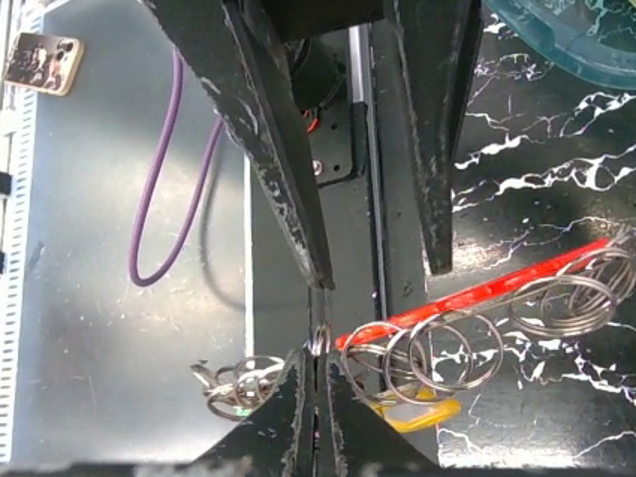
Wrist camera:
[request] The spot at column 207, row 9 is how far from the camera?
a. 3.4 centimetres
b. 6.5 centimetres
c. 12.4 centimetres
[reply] c. 12.4 centimetres
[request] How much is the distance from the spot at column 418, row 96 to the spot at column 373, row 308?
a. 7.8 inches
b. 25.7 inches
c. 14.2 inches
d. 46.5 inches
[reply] c. 14.2 inches
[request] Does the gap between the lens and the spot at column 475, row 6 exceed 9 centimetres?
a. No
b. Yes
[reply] b. Yes
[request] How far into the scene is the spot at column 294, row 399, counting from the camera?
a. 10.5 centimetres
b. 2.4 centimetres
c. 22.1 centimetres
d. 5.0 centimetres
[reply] a. 10.5 centimetres
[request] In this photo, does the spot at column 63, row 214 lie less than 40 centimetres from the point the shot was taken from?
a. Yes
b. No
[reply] b. No
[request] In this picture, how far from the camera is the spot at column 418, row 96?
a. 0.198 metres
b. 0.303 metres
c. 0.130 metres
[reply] c. 0.130 metres
